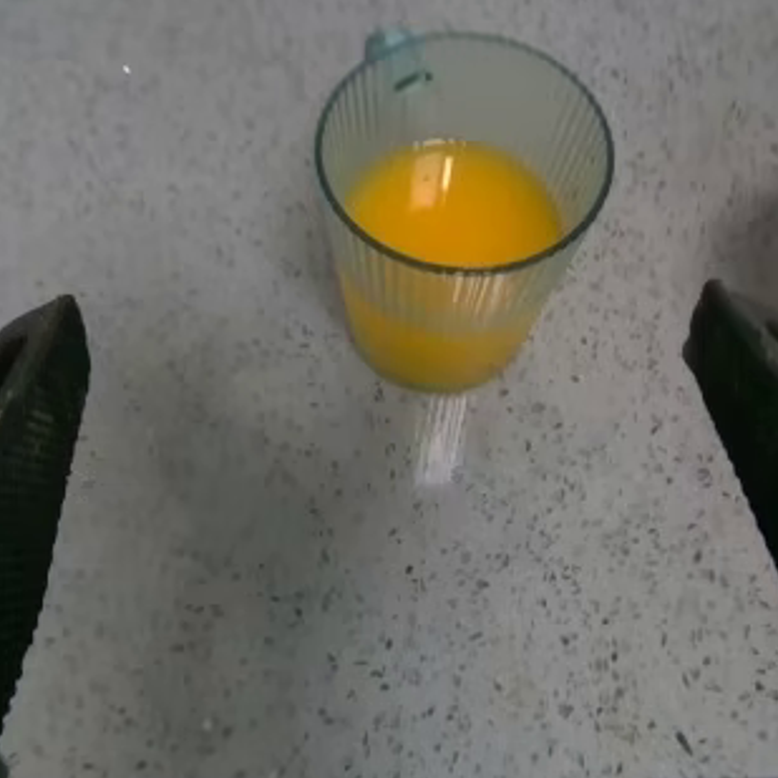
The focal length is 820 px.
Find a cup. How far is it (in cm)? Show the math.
Pixel: (454, 86)
Edge pixels: (317, 133), (564, 270)
Apparent size = sqrt((564 - 317)^2 + (270 - 133)^2) = 282 px
Actual size ≈ 8.1 cm
Distance from the camera = focal length * actual size / apparent size = 820 * 8.1 / 282 = 23.6 cm
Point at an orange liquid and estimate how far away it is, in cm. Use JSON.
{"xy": [449, 202], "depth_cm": 27.1}
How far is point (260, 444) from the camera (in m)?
0.310
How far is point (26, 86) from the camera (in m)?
0.390
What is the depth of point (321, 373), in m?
0.320
